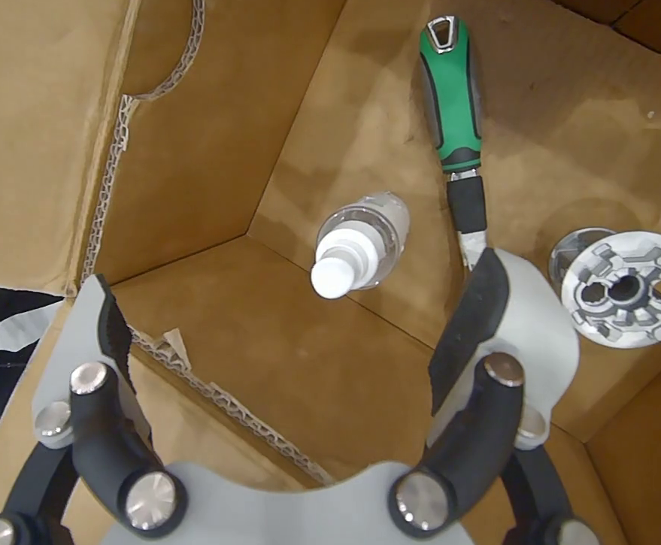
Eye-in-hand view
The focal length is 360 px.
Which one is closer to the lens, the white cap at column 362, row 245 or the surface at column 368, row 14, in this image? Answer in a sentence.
Of the white cap at column 362, row 245 and the surface at column 368, row 14, nearest the camera position is the white cap at column 362, row 245.
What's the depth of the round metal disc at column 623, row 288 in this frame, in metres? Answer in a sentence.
The round metal disc at column 623, row 288 has a depth from the camera of 0.185 m.
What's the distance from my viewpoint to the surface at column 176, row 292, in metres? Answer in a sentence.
The surface at column 176, row 292 appears at a camera distance of 0.187 m.
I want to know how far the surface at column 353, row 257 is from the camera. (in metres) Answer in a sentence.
The camera is separated from the surface at column 353, row 257 by 0.138 m.
